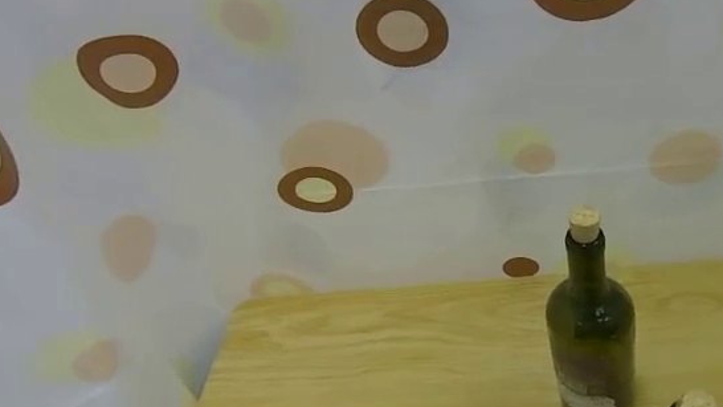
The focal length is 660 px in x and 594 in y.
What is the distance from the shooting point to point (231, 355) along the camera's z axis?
81.6cm

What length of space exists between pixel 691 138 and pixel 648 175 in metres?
0.063

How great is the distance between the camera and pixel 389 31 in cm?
54.7

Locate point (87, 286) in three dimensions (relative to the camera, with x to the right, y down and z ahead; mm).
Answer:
(-238, 83, 677)

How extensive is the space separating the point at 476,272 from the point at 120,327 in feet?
1.199

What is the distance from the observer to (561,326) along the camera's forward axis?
51.7cm

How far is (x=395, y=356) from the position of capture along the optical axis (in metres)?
0.744

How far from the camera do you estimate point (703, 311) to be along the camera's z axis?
66.7cm

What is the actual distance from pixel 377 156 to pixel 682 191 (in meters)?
0.317

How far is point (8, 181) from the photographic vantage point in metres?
0.524

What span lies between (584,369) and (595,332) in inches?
2.12

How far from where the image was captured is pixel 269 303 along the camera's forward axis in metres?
0.857

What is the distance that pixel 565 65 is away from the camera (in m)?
0.535

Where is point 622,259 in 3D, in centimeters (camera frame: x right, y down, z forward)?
(30.9, 7.6, 74.1)

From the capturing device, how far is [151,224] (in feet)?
2.336

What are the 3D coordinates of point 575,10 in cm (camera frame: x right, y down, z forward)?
(16.7, -17.0, 49.6)
